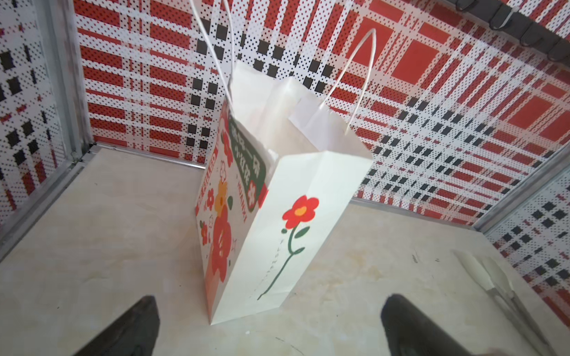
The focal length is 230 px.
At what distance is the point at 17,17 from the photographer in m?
0.304

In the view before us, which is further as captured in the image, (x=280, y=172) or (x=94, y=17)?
(x=94, y=17)

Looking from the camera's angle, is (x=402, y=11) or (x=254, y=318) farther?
(x=402, y=11)

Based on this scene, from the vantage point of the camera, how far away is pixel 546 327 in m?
0.570

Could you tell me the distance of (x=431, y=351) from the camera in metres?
0.071

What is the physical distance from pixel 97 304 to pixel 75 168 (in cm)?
28.9

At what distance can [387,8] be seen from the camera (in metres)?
0.426

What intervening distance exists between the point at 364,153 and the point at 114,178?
0.456 meters

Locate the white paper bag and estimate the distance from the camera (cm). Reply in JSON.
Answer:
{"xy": [297, 230], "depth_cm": 24.5}

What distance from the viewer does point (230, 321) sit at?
329 mm

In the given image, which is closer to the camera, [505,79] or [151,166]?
[151,166]

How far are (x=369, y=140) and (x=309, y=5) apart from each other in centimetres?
33.8

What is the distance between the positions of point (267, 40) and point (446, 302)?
0.620 metres

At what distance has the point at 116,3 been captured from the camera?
366 mm

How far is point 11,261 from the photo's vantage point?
28.2 centimetres

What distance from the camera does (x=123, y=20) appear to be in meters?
0.381

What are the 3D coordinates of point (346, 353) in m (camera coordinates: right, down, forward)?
(0.091, 0.247, 0.357)

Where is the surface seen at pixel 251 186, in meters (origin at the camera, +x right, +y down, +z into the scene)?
(-0.032, 0.007, 0.214)
